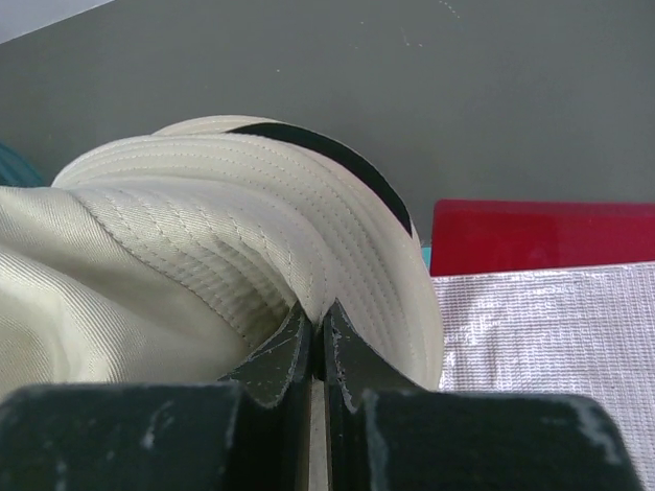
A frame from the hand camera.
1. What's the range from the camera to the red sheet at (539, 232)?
Looks like 321 millimeters.
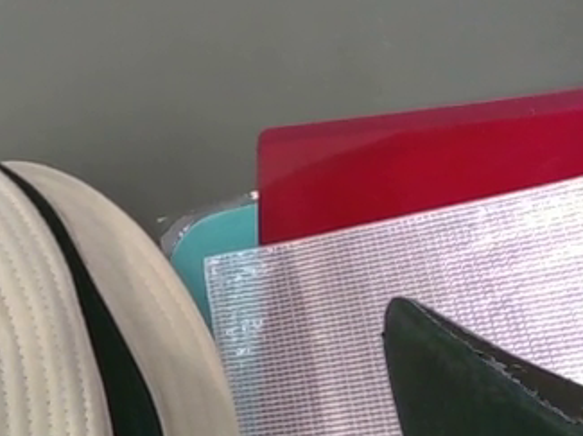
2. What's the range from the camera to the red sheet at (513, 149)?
Looks like 359 millimeters.
